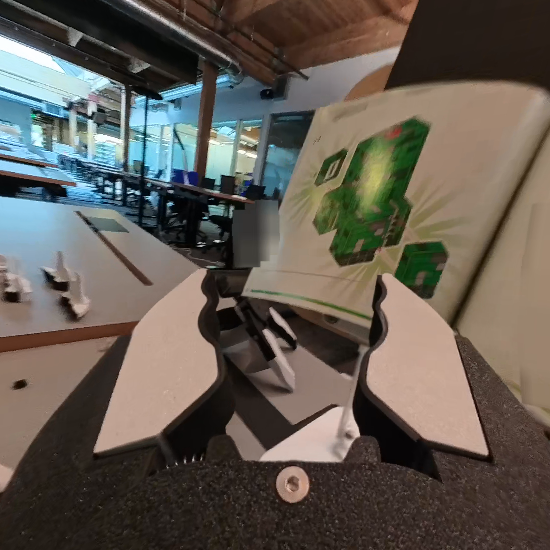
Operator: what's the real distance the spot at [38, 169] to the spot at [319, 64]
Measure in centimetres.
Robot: I get 415.3 cm.
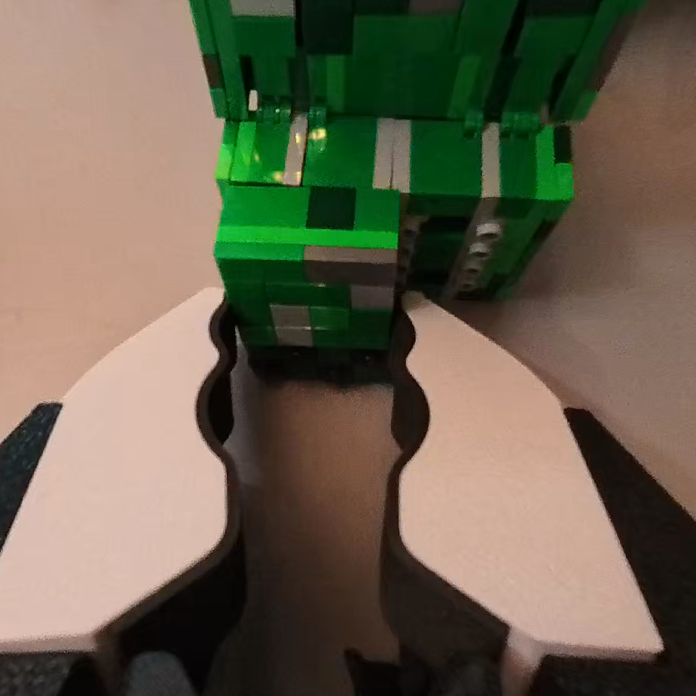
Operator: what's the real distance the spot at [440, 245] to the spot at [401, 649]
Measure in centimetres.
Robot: I get 8.6 cm.
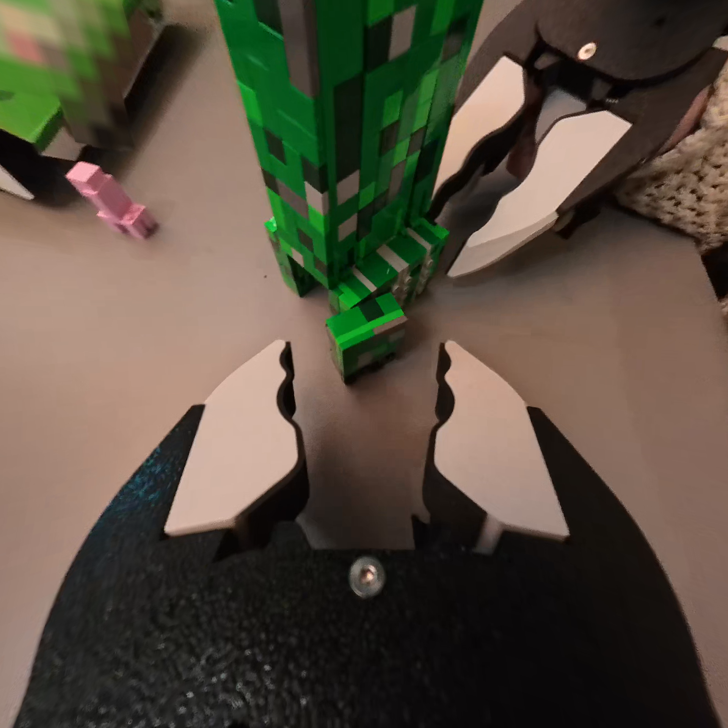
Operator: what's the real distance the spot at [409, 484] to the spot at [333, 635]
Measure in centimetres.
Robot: I get 11.7 cm.
